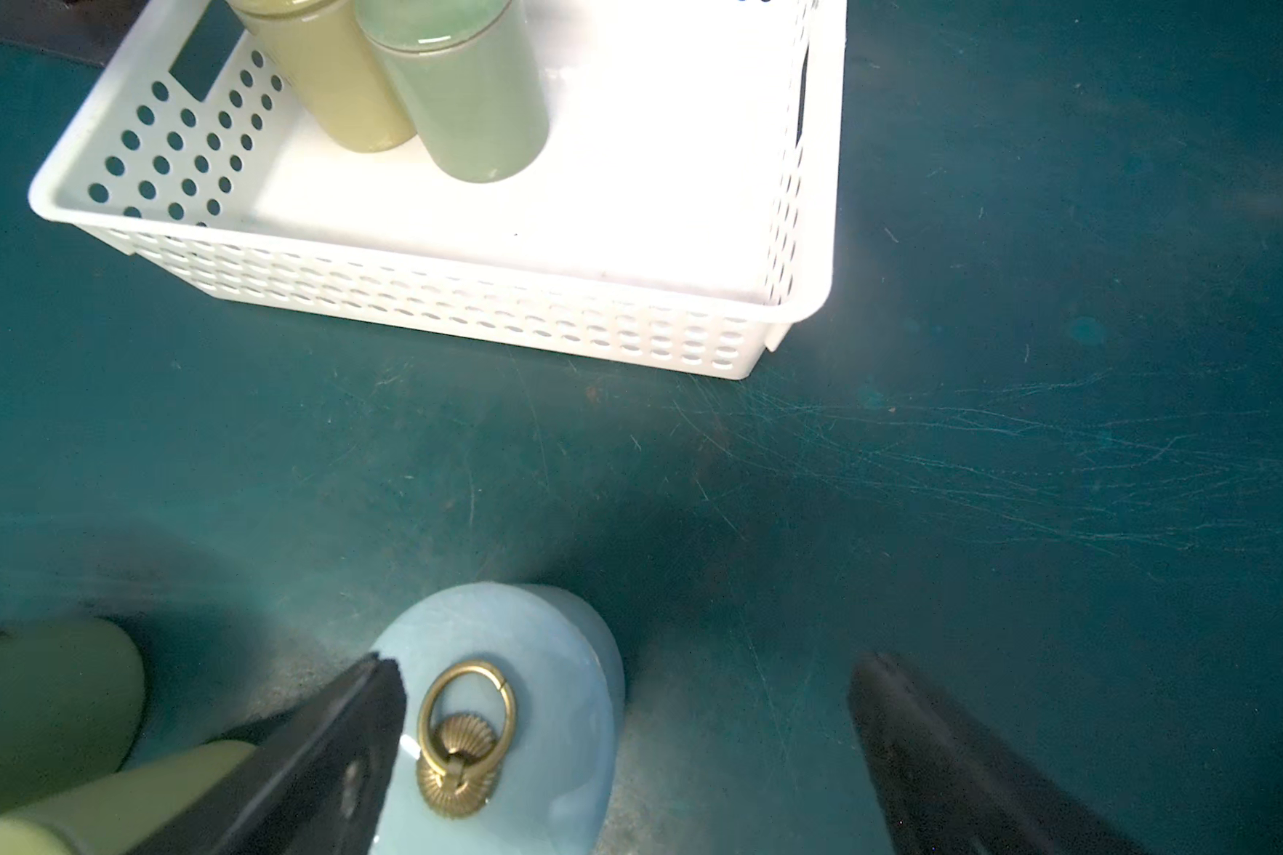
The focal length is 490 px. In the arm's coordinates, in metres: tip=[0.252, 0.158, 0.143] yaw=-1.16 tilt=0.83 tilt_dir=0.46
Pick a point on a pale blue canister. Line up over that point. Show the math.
Pale blue canister: pixel (493, 726)
Where the gripper would land: (634, 654)
Gap right in the picture ≈ -0.034 m
Gap up in the picture ≈ -0.011 m
Picture right, in the arm's axes = (cos(yaw), sin(yaw)) = (cos(-1.16), sin(-1.16)) = (0.399, -0.917)
Picture up, in the arm's axes = (-sin(yaw), cos(yaw)) = (0.917, 0.399)
Move = gap right × picture right + gap up × picture up = -0.034 × (0.399, -0.917) + (-0.011) × (0.917, 0.399) = (-0.024, 0.027) m
Goal = tip + move = (0.252, 0.158) + (-0.024, 0.027) = (0.228, 0.185) m
Distance to move = √((-0.024)² + 0.027²) = 0.036 m
Already lined up (within 0.02 m)? 0.036 ≥ 0.02, so no
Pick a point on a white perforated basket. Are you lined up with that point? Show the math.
White perforated basket: pixel (600, 187)
Where the gripper would land: (634, 654)
Gap right in the picture ≈ -0.019 m
Gap up in the picture ≈ 0.246 m
Picture right, in the arm's axes = (cos(yaw), sin(yaw)) = (cos(-1.16), sin(-1.16)) = (0.399, -0.917)
Picture up, in the arm's axes = (-sin(yaw), cos(yaw)) = (0.917, 0.399)
Move = gap right × picture right + gap up × picture up = -0.019 × (0.399, -0.917) + 0.246 × (0.917, 0.399) = (0.218, 0.116) m
Goal = tip + move = (0.252, 0.158) + (0.218, 0.116) = (0.470, 0.274) m
Distance to move = √(0.218² + 0.116²) = 0.247 m
Lined up (within 0.02 m)? 0.247 ≥ 0.02, so no
